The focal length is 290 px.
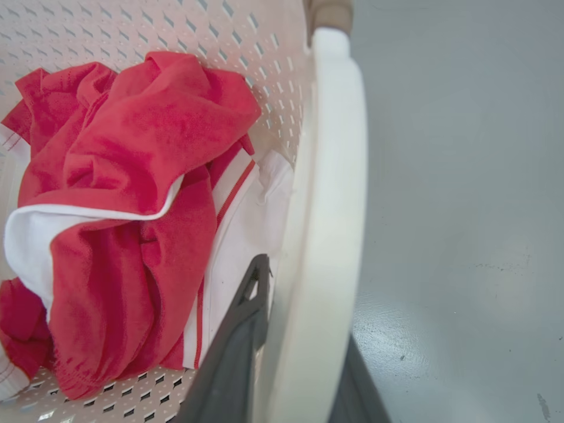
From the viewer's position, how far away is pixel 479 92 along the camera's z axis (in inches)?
12.38

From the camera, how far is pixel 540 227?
30.5cm

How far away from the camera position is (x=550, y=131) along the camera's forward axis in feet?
1.036

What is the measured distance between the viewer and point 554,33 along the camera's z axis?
13.47 inches

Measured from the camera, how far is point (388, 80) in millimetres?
340

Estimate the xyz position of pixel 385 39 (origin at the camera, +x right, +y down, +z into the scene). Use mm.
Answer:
(121, -201, 349)

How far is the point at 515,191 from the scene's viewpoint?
1.003 feet

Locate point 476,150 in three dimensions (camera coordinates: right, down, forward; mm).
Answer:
(205, -64, 308)

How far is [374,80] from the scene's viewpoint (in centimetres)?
34.6

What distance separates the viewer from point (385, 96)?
13.22 inches

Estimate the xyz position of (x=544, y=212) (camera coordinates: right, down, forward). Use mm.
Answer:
(286, 1, 307)

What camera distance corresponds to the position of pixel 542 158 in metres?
0.312
